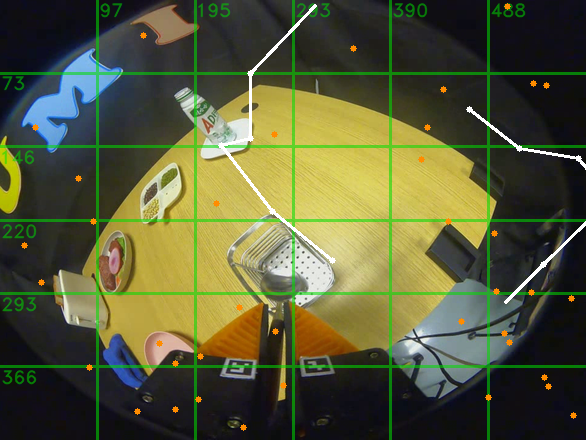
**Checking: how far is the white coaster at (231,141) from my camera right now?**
It's 46.7cm away.

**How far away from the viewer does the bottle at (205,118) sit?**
About 37.8cm from the camera.

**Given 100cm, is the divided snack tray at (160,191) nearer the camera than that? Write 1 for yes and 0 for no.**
1

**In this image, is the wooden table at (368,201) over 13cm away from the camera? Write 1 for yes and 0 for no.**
1

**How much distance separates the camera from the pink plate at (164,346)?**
Approximately 25.3cm.

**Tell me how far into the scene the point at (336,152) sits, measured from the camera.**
Roughly 36.6cm.

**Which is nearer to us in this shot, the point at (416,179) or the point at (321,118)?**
I'd say the point at (416,179).

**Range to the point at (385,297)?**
Maybe 21.8cm.

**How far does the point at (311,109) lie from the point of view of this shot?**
About 46.5cm.

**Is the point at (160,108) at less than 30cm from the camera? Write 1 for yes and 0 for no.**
0

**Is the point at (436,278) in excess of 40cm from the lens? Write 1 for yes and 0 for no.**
0

